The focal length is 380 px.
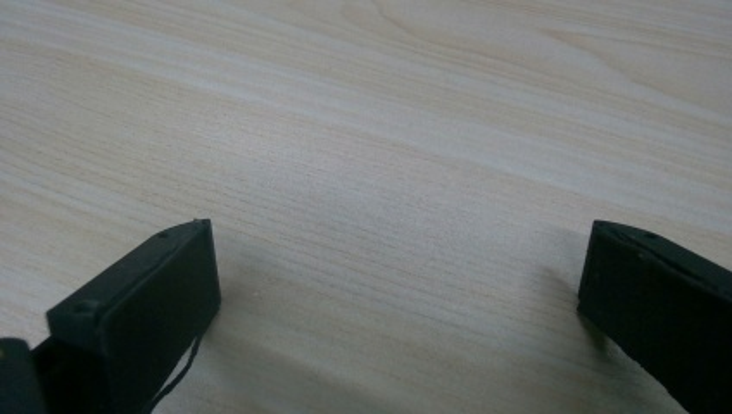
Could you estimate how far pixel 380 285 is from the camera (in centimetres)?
10.0

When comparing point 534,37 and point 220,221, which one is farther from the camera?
point 534,37

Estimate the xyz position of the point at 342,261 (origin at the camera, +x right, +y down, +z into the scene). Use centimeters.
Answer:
(-0.6, 1.5, 10.3)

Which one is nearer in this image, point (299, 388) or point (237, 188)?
point (299, 388)

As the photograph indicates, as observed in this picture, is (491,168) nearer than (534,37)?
Yes

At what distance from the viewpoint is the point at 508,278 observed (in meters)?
0.101

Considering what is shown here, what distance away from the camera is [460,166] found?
117 mm

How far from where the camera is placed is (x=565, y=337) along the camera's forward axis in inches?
3.70

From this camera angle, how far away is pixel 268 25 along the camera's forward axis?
0.482ft

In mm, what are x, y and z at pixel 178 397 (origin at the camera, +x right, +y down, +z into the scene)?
(-44, 45, 88)

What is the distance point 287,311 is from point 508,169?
7.8cm

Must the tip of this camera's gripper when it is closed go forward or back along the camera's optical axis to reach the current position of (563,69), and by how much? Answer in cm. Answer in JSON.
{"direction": "forward", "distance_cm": 2.3}

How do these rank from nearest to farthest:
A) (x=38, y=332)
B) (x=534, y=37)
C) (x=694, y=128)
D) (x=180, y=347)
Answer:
(x=180, y=347) < (x=38, y=332) < (x=694, y=128) < (x=534, y=37)

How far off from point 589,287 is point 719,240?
56 mm

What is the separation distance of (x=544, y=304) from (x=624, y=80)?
0.301ft

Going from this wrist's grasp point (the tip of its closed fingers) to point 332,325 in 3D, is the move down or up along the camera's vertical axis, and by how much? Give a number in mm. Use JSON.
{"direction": "down", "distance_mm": 24}

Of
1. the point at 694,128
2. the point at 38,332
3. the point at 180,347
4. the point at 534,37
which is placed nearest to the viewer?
the point at 180,347

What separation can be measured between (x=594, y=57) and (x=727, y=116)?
4.6cm

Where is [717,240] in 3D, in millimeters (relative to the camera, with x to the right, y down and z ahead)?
(100, 10, 106)

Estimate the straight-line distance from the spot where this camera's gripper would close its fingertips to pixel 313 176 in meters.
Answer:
0.029

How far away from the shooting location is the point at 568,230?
0.351 ft

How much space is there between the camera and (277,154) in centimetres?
11.9

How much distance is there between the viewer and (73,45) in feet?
0.465

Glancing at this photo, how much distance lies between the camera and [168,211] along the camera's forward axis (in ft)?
0.361

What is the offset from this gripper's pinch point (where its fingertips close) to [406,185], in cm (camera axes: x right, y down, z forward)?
(0.4, -1.3, 0.2)
